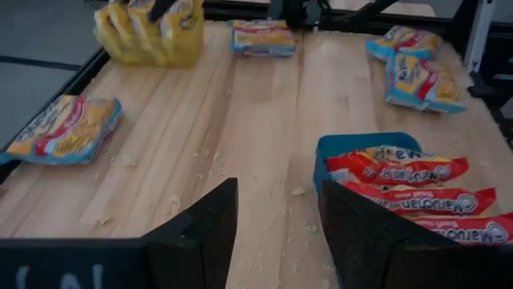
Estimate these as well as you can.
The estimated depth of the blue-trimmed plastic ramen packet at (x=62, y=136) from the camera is 356mm.
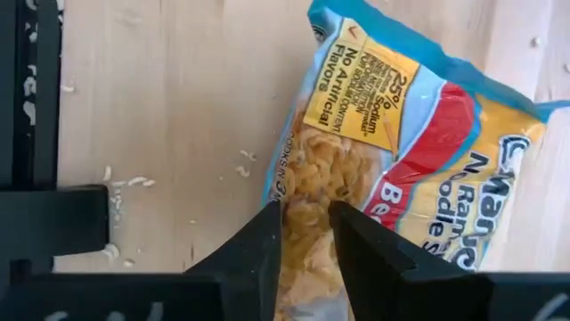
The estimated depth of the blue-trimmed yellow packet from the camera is 97mm.
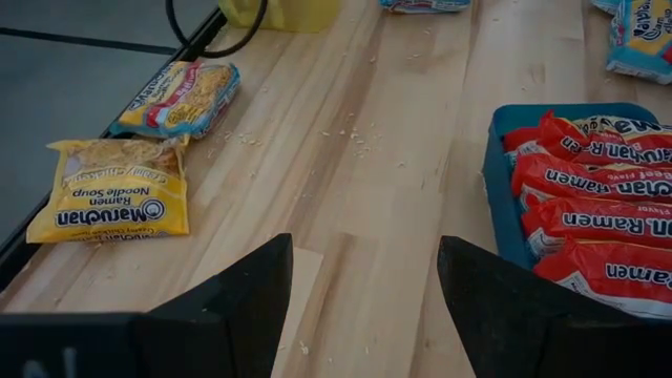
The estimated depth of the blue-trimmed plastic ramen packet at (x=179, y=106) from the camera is 396mm.
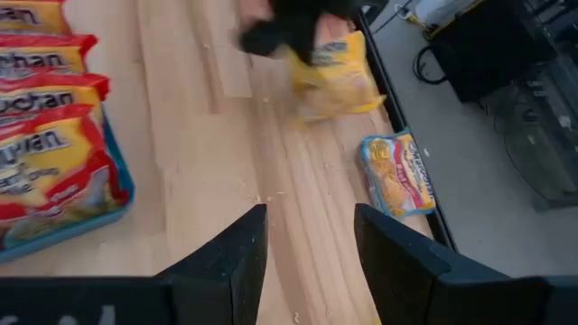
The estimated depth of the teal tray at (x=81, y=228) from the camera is 239mm.
